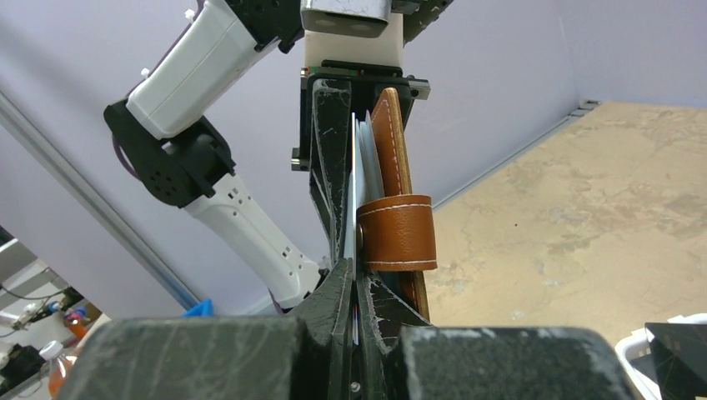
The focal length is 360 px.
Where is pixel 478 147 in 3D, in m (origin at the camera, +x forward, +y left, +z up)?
(0.877, -0.288, 0.141)

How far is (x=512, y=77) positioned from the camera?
837 mm

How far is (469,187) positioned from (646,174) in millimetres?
331

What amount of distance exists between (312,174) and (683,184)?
1.899 ft

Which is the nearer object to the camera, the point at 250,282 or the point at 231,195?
the point at 231,195

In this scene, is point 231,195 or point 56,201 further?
point 56,201

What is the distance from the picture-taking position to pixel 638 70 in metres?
0.724

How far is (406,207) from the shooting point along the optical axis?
114mm

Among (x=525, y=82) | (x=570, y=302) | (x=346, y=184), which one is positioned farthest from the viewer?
(x=525, y=82)

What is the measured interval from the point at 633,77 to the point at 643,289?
52.6 cm

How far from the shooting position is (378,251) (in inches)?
4.60

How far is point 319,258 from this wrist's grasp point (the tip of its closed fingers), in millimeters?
721

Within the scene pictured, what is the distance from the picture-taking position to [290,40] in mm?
277

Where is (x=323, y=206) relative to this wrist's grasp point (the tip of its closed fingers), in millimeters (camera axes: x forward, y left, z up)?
(119, 25, 25)

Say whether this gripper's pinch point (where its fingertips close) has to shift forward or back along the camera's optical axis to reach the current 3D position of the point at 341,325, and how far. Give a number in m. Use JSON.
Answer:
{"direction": "back", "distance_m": 0.070}

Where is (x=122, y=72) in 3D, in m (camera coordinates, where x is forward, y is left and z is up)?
(0.617, 0.411, 0.228)

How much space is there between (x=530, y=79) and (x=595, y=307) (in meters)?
0.597

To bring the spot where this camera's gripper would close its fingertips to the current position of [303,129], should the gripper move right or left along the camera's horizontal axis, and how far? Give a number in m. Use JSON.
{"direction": "left", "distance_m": 0.037}

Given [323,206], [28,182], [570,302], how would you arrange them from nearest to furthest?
1. [323,206]
2. [570,302]
3. [28,182]

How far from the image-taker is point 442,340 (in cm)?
3.2

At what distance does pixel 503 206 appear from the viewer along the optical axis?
0.699 m

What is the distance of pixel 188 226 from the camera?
73.7cm

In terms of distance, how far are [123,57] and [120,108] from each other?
33.1 centimetres

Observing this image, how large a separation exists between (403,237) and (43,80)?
29.59 inches

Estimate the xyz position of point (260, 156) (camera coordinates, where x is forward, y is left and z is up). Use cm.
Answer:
(73.7, 20.3, 9.9)

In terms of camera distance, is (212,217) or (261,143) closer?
(212,217)

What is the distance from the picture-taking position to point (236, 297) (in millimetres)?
821
